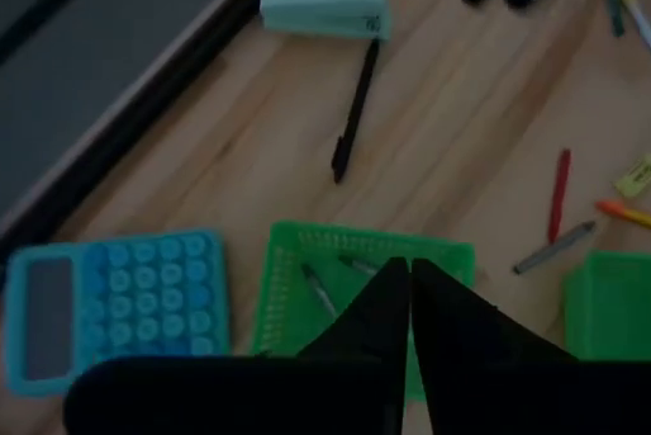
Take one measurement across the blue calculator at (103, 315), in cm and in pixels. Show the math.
Physical size ≈ 16.1 cm
Opposite edges: (4, 325), (228, 303)
Apparent size = √((228 − 4)² + (325 − 303)²) = 225 px
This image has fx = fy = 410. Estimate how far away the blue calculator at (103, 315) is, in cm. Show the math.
Depth = focal length × physical size / apparent size = 410 × 16.1 / 225 = 29.3 cm
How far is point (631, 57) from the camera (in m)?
0.409
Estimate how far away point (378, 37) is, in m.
0.391
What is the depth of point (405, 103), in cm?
38.4
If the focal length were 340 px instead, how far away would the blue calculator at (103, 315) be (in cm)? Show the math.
Depth = focal length × physical size / apparent size = 340 × 16.1 / 225 = 24.3 cm
